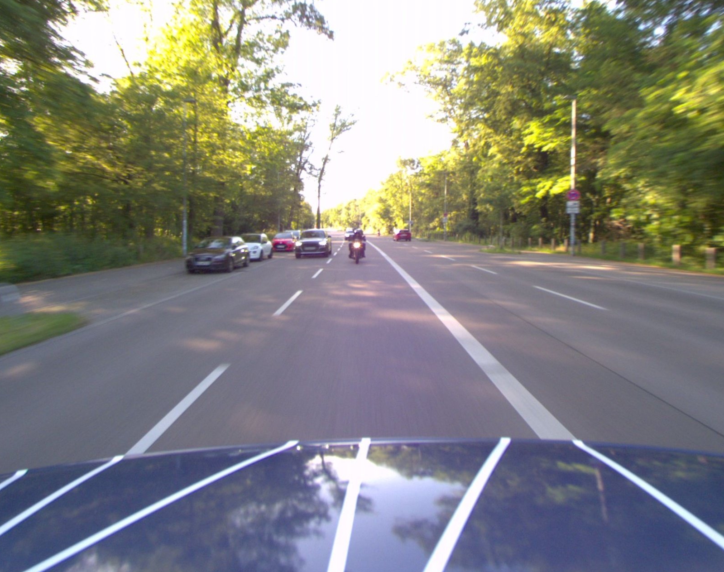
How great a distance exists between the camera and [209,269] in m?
15.6

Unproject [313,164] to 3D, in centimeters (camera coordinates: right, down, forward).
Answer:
(-829, -2089, 6840)

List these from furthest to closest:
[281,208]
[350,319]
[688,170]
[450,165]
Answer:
[450,165] > [281,208] > [688,170] > [350,319]

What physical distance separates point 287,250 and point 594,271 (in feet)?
68.8

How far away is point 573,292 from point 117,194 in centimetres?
1747

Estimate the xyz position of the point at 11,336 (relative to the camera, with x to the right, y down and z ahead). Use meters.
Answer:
(-5.64, 0.77, 6.86)

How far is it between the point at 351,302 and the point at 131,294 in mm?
6614

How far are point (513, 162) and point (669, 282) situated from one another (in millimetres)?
18765

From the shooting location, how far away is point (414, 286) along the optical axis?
1141 centimetres

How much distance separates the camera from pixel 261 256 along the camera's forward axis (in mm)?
21422

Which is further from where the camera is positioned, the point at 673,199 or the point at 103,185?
the point at 103,185

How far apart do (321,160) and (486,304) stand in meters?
72.0

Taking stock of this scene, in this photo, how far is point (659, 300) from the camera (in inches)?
352

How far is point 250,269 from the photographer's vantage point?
729 inches

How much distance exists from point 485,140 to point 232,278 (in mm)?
20456

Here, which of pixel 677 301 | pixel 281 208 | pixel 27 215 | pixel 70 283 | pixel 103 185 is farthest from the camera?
pixel 281 208

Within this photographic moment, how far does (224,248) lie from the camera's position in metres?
16.6

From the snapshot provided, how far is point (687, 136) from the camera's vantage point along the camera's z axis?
11495 millimetres

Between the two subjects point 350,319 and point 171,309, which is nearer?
point 350,319

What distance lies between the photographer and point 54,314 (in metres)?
9.08

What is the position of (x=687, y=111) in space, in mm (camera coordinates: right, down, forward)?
(10417, -5599, 12466)

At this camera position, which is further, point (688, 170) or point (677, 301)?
point (688, 170)

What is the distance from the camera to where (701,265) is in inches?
607
